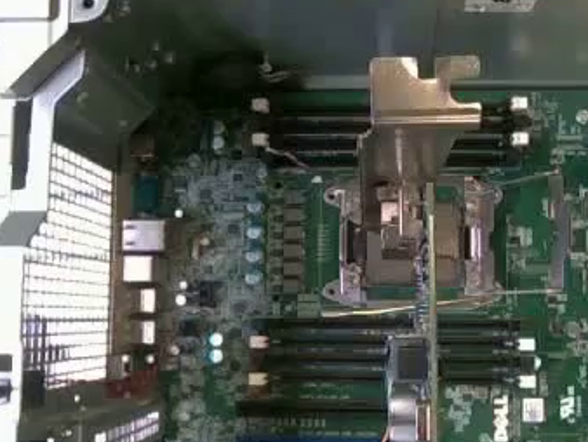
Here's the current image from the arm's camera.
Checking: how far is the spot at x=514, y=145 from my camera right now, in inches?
14.8 inches
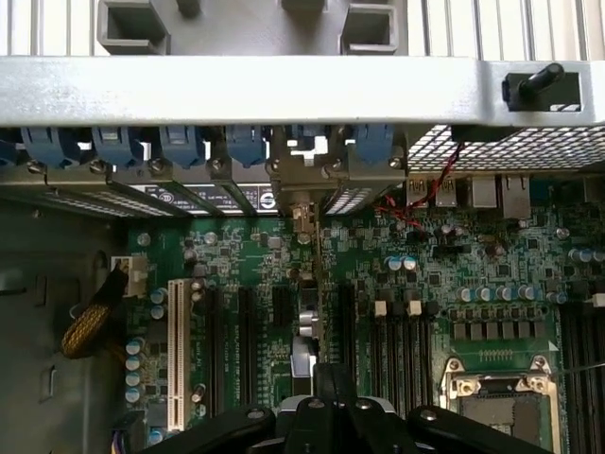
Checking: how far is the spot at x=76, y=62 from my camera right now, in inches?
3.3 inches
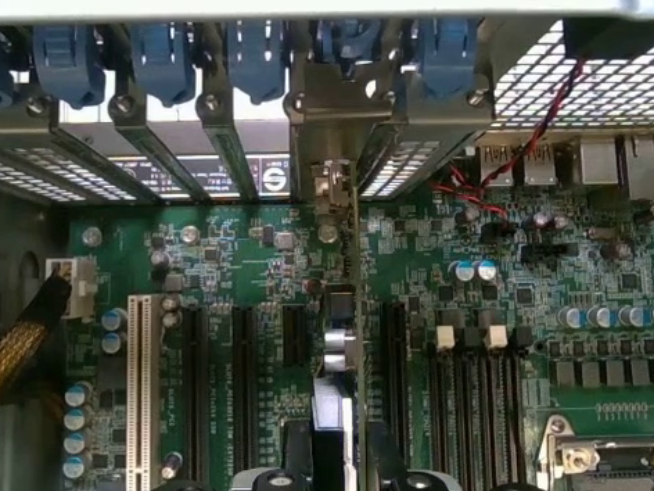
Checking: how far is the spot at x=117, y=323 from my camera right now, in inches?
8.7 inches
